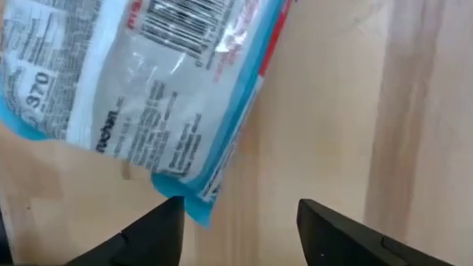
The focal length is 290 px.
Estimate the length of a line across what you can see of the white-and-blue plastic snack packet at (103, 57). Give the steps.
Physical size ≈ 9.0 cm
Edge pixels: (4, 20), (247, 112)
Size in the image = √((247 − 4)² + (112 − 20)²) = 260 px
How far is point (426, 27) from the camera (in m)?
0.12
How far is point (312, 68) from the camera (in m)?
0.13
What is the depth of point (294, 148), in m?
0.14
